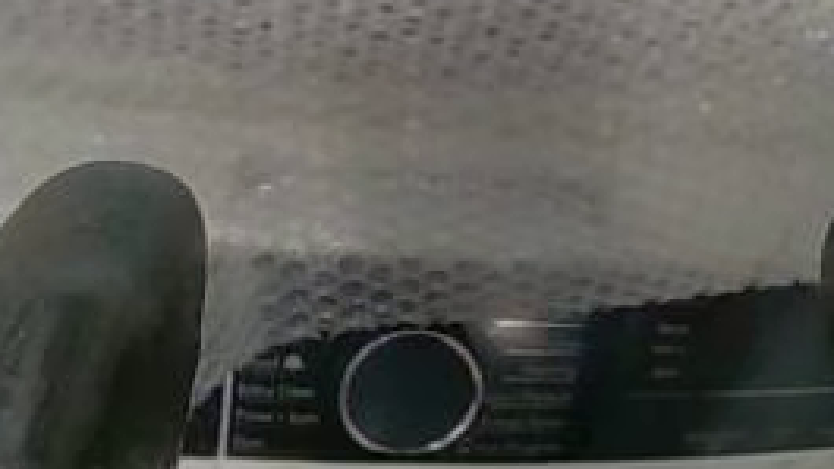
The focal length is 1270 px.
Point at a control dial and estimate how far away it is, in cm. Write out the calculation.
Position in the image: (404, 395)
Edges: (338, 393), (483, 393)
Span in pixels = 483 − 338 = 145 px
Physical span ≈ 5.3 cm
Distance from the camera = focal length × physical span ÷ span in pixels = 1270 × 5.3 ÷ 145 = 46.4 cm
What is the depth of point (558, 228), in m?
0.396
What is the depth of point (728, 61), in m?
0.344
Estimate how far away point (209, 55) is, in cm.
33.3
